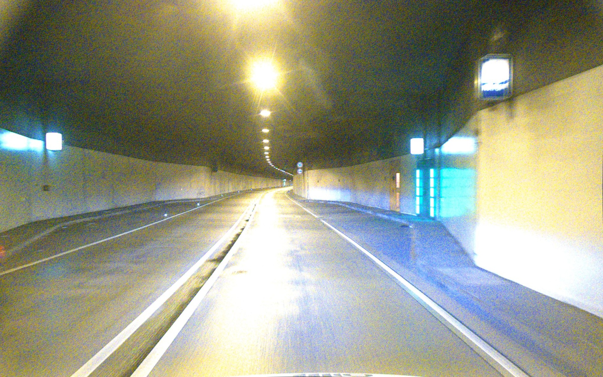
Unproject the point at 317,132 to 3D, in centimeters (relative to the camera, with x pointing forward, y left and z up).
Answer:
(3633, -80, 361)

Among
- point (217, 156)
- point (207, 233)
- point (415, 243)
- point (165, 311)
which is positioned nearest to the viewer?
point (165, 311)

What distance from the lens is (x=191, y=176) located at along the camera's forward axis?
43704mm

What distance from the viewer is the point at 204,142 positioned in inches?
1840

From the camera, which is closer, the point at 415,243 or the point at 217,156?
the point at 415,243

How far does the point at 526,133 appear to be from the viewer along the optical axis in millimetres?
7198

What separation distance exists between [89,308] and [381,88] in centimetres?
1486

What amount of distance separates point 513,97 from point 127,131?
2590 cm

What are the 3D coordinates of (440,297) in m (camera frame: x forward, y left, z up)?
(7.07, -1.87, -1.48)

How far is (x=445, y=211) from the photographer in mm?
17664

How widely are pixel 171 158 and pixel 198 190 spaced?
5.85 m

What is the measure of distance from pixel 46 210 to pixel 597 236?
18150mm

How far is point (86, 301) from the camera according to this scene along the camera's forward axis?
667cm

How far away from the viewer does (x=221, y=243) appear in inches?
507

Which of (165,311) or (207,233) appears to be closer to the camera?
(165,311)

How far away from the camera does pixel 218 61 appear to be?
14935 millimetres

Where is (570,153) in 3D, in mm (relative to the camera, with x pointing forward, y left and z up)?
(6116, -3187, 372)

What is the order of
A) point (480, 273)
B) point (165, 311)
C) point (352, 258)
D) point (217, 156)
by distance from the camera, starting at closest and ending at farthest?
point (165, 311), point (480, 273), point (352, 258), point (217, 156)

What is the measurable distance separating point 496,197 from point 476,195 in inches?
53.4

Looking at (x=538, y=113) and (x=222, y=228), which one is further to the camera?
(x=222, y=228)

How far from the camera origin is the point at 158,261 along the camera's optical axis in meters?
10.1

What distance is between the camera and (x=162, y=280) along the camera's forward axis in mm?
8052

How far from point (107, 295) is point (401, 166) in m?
18.7
